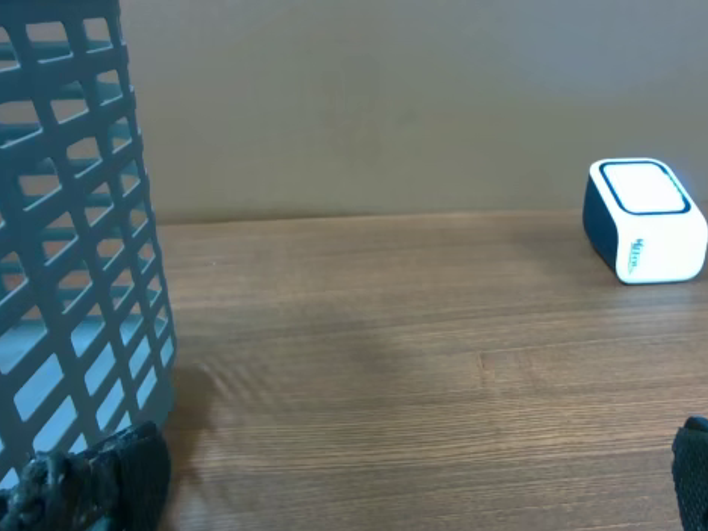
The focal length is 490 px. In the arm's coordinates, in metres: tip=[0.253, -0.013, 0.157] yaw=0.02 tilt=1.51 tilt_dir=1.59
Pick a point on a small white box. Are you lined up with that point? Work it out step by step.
Small white box: at (645, 226)
Where the gripper would land if it went straight down: below the image
Gap right in the image ≈ 0.201 m
Gap up in the image ≈ 0.347 m
Image right, in the arm's axes = (cos(yaw), sin(yaw)) = (cos(0.02), sin(0.02)) = (1.000, 0.020)
Image up, in the arm's axes = (-sin(yaw), cos(yaw)) = (-0.020, 1.000)
Move = gap right * image right + gap up * image up = 0.201 * (1.000, 0.020) + 0.347 * (-0.020, 1.000) = (0.194, 0.351) m
Target = tip + move = (0.253, -0.013) + (0.194, 0.351) = (0.447, 0.338) m
Length of the move = sqrt(0.194^2 + 0.351^2) = 0.401 m
Lined up (within 0.02 m)? 0.401 >= 0.02, so no
